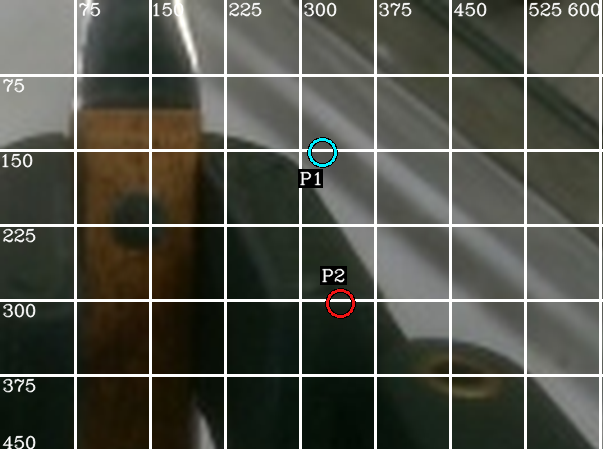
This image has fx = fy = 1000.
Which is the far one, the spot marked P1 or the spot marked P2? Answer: the spot marked P1
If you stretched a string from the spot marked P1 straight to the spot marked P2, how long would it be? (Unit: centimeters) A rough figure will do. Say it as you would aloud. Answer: twelve centimetres
